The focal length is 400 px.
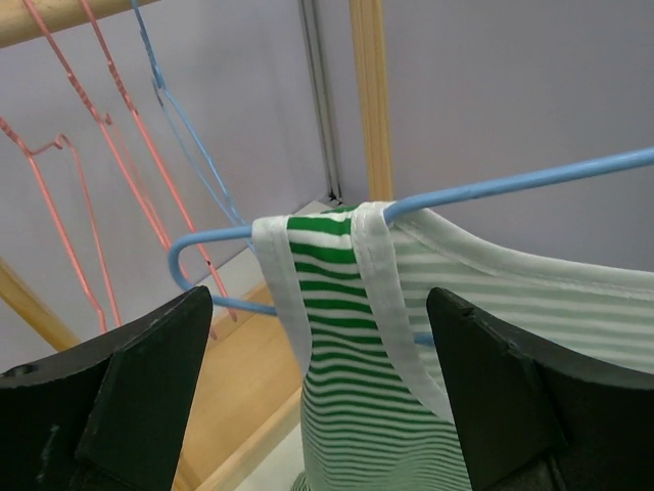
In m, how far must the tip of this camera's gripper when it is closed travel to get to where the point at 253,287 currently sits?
0.636

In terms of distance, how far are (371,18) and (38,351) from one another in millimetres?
748

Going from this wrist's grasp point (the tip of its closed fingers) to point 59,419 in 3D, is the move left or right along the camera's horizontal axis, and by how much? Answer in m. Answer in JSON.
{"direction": "left", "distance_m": 0.043}

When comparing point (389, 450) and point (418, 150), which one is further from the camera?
point (418, 150)

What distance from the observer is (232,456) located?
1.757ft

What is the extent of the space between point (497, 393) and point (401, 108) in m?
0.763

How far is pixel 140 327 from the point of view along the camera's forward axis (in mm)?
104

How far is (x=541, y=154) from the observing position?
0.636 meters

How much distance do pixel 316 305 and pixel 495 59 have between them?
61.2 centimetres

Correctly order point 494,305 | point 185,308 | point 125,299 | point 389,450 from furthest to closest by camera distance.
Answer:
1. point 125,299
2. point 389,450
3. point 494,305
4. point 185,308

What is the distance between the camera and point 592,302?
0.492 feet

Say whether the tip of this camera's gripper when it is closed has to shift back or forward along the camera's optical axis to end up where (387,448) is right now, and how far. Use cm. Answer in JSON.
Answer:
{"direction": "forward", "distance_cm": 4.7}

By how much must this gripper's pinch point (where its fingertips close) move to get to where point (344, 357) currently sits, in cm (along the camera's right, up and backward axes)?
(0.9, -2.4, -1.2)

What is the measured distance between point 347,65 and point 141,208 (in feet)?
1.609

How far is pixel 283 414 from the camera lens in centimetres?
57.0

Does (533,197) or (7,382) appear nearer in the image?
(7,382)

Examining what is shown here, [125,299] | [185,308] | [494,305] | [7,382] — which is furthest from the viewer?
[125,299]

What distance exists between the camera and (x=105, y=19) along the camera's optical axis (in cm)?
55.2

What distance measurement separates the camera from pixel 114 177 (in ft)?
2.131

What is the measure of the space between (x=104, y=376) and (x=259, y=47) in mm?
786

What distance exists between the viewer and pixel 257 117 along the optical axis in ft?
2.646

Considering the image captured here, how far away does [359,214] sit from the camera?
12.9cm

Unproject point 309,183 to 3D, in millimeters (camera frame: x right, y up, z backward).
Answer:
(-49, 164, -1001)

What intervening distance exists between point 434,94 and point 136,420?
2.419 feet

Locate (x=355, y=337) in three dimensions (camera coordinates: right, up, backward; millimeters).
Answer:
(10, -34, -153)

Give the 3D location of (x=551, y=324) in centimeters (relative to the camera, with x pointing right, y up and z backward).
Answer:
(8.7, -2.9, -15.4)

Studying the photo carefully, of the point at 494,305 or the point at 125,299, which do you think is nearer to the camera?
the point at 494,305
